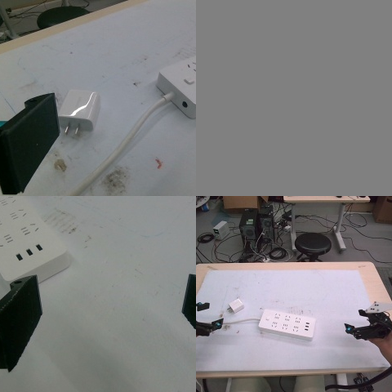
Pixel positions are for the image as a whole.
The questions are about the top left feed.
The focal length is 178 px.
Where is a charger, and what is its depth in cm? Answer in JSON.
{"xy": [80, 109], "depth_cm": 22.5}
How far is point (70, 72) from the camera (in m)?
0.318
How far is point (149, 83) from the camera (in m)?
0.302
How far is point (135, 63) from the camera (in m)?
0.338
